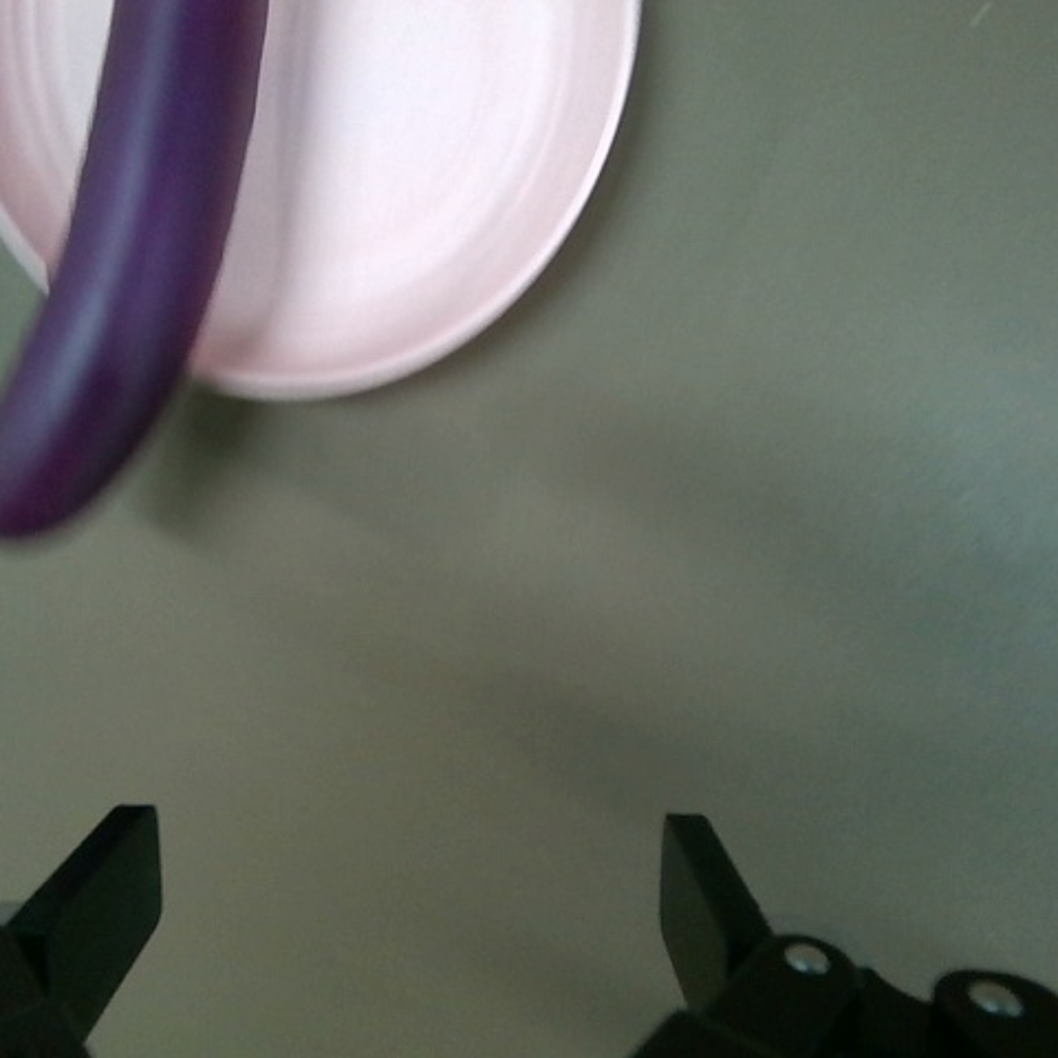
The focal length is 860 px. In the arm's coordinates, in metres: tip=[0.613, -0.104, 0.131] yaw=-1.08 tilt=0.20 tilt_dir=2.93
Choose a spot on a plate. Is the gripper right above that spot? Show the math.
Plate: at (413, 199)
Spot straight below the gripper: (484, 628)
Offset right in the picture ~ -0.017 m
Offset up in the picture ~ 0.137 m
Picture right, in the arm's axes = (cos(yaw), sin(yaw)) = (cos(-1.08), sin(-1.08)) = (0.471, -0.882)
Picture up, in the arm's axes = (-sin(yaw), cos(yaw)) = (0.882, 0.471)
Move = offset right * picture right + offset up * picture up = -0.017 * (0.471, -0.882) + 0.137 * (0.882, 0.471) = (0.113, 0.080) m
Goal = tip + move = (0.613, -0.104) + (0.113, 0.080) = (0.726, -0.024) m
Length of the move = sqrt(0.113**2 + 0.080**2) = 0.138 m
Lined up (within 0.02 m)? 0.138 >= 0.02, so no
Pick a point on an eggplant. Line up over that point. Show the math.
Eggplant: at (115, 285)
Spot straight below the gripper: (484, 628)
Offset right in the picture ~ -0.082 m
Offset up in the picture ~ 0.112 m
Picture right, in the arm's axes = (cos(yaw), sin(yaw)) = (cos(-1.08), sin(-1.08)) = (0.471, -0.882)
Picture up, in the arm's axes = (-sin(yaw), cos(yaw)) = (0.882, 0.471)
Move = offset right * picture right + offset up * picture up = -0.082 * (0.471, -0.882) + 0.112 * (0.882, 0.471) = (0.060, 0.125) m
Goal = tip + move = (0.613, -0.104) + (0.060, 0.125) = (0.673, 0.021) m
Length of the move = sqrt(0.060**2 + 0.125**2) = 0.139 m
Lined up to begin with (within 0.02 m)? 0.139 >= 0.02, so no
